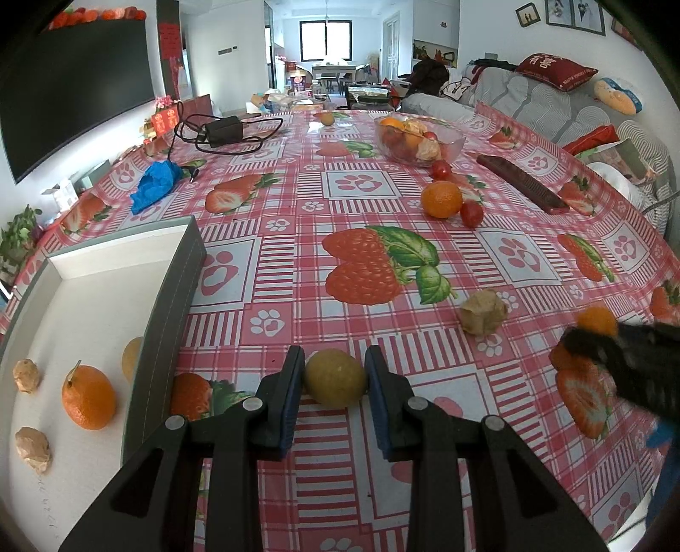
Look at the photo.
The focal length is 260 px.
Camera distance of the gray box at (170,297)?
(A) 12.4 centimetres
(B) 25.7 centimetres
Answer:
A
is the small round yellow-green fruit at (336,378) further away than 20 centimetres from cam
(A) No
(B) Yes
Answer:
A
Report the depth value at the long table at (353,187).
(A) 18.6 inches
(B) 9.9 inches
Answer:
B
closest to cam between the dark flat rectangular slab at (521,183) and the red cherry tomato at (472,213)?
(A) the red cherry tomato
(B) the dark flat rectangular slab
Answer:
A
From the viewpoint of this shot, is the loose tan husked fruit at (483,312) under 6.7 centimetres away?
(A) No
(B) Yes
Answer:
A
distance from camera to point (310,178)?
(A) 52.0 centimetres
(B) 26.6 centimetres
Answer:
B
